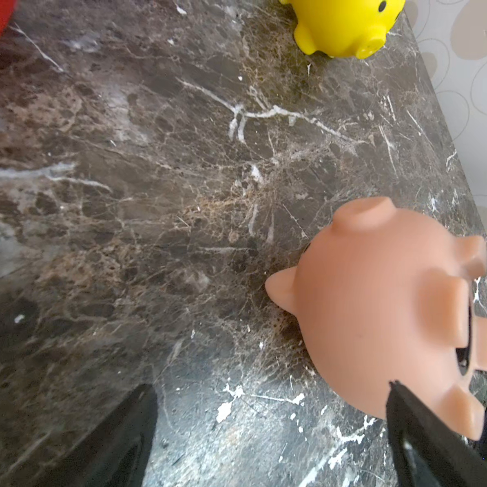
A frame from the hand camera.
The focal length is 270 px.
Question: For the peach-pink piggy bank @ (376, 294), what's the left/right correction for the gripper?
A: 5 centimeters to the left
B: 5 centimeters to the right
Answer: B

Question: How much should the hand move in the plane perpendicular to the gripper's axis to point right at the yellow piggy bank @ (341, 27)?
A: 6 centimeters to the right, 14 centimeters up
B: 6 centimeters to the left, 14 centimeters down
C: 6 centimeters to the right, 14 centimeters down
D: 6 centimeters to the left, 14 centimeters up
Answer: A

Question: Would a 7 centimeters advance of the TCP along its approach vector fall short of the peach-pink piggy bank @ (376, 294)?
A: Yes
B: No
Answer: B

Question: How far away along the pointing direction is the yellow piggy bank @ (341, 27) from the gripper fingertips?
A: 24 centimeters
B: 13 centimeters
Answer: A

